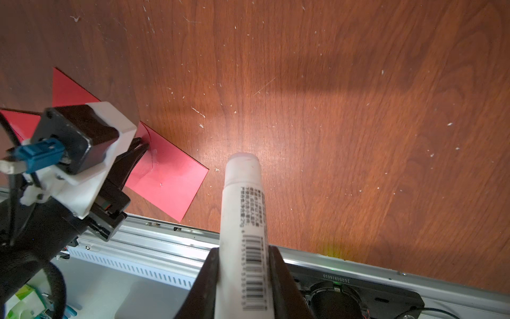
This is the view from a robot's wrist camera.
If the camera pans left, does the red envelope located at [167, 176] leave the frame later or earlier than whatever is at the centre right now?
later

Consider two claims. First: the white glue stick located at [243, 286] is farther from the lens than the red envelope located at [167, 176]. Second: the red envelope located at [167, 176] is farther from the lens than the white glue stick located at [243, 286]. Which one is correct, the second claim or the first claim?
the second claim

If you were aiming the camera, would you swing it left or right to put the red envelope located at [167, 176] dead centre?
left

